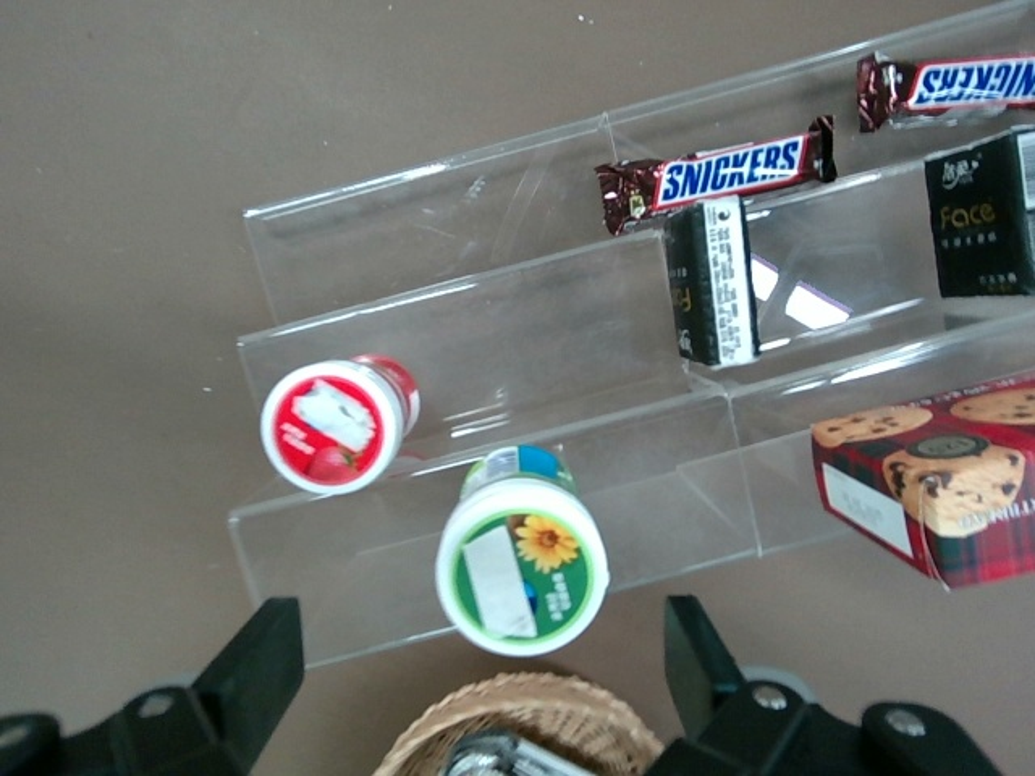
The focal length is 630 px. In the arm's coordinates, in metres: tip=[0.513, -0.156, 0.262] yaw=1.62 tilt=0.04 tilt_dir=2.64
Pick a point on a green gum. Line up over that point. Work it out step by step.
Green gum: pixel (523, 568)
Going straight down, the gripper lands at: (491, 548)
Error right in the image ~ 0.010 m
Error up in the image ~ -0.006 m
Image right, in the arm's axes = (cos(yaw), sin(yaw)) = (cos(1.62), sin(1.62)) = (-0.049, 0.999)
Image up, in the arm's axes = (-sin(yaw), cos(yaw)) = (-0.999, -0.049)
Move = error right * image right + error up * image up = 0.010 * (-0.049, 0.999) + (-0.006) * (-0.999, -0.049) = (0.006, 0.010) m
Target = tip + move = (0.513, -0.156) + (0.006, 0.010) = (0.519, -0.146) m
Length of the move = sqrt(0.006**2 + 0.010**2) = 0.012 m
Lined up to begin with (within 0.02 m)? 0.012 < 0.02, so yes
